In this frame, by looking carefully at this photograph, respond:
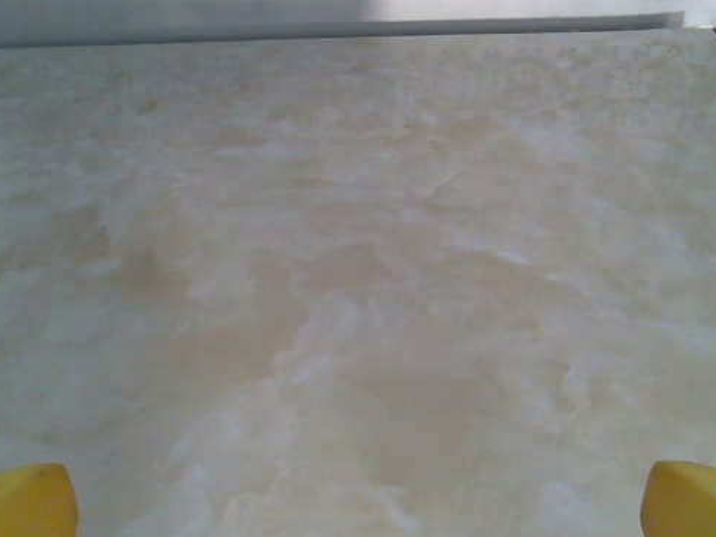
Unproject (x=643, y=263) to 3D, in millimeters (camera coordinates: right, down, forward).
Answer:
(122, -2, 245)

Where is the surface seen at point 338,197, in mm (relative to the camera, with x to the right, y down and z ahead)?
(-9, -34, 278)

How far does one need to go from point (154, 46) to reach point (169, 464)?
310mm

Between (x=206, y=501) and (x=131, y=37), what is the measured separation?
1.217 feet

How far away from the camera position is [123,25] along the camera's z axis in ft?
1.394

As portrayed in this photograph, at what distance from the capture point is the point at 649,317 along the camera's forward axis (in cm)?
22.5

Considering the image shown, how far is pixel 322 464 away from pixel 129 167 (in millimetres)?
193

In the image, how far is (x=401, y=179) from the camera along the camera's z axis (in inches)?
11.30

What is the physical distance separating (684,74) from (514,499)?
1.004 ft

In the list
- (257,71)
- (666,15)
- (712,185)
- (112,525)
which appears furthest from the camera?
(666,15)

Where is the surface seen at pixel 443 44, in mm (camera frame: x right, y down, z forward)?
(58, -151, 389)

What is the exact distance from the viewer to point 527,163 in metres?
0.295

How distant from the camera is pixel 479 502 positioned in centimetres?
17.6

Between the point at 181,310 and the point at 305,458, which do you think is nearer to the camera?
the point at 305,458

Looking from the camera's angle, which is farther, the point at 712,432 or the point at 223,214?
the point at 223,214

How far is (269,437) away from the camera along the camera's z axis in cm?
19.2

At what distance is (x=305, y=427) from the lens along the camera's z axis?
0.194 meters

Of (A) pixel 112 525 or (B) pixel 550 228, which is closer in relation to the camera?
(A) pixel 112 525

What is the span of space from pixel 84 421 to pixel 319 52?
0.280m

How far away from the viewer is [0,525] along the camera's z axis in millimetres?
75

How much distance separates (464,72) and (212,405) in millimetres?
262

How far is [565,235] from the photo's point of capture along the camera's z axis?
25.8 cm

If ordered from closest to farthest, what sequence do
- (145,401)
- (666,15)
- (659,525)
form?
(659,525) < (145,401) < (666,15)
